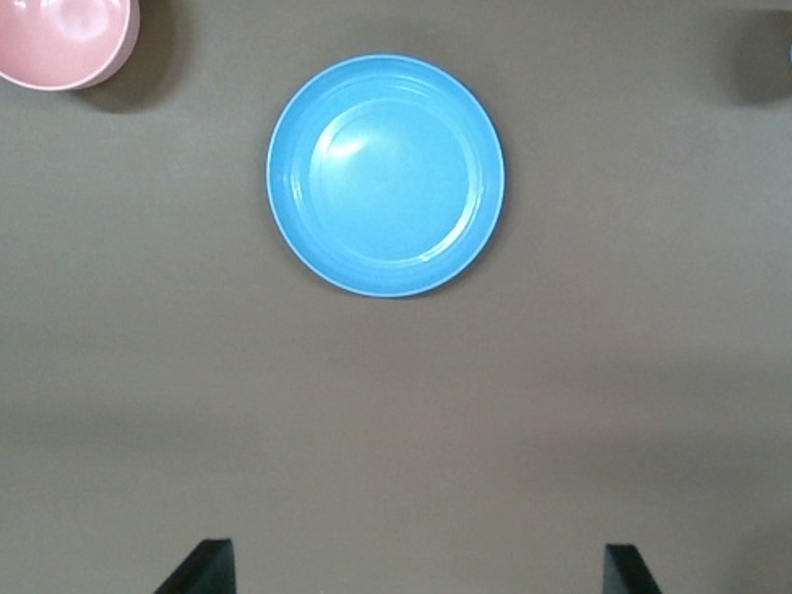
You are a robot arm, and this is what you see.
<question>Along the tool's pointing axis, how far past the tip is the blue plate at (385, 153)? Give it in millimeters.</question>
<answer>397 millimetres</answer>
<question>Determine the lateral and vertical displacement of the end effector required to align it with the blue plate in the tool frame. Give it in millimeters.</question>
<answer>Left by 55 millimetres, then up by 167 millimetres</answer>
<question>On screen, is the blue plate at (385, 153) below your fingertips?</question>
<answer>No</answer>
